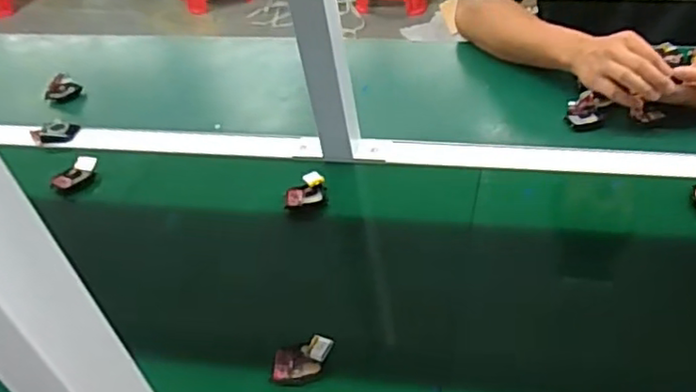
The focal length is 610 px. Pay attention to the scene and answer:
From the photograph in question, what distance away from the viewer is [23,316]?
1.015 ft

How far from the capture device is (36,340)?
0.318 m

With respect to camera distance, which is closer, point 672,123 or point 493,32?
point 672,123

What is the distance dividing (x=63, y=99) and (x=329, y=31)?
0.495 metres

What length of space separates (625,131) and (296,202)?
403 mm

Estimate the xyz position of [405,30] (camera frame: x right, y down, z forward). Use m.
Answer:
(0.256, -0.695, 2.608)

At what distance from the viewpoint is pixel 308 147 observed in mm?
784

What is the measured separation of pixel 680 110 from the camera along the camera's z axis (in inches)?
28.40

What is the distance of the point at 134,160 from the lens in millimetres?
837

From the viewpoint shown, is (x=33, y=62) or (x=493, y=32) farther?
(x=33, y=62)

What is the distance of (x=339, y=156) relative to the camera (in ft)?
2.466

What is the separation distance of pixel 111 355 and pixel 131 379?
0.023 meters

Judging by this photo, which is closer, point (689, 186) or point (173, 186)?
point (689, 186)

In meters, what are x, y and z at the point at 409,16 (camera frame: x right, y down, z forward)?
(0.284, -0.789, 2.728)

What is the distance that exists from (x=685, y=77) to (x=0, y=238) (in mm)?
687

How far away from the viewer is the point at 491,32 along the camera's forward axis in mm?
902

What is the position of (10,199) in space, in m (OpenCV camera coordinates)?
(-0.143, 0.002, 0.297)

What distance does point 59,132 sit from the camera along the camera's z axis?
0.878 m

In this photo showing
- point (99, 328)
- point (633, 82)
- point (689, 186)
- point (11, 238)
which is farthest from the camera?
point (633, 82)

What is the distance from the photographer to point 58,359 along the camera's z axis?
331 mm

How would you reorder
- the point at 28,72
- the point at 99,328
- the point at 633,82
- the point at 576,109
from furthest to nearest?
the point at 28,72, the point at 576,109, the point at 633,82, the point at 99,328

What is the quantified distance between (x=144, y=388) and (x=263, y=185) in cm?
52.5

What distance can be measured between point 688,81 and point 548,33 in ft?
0.702
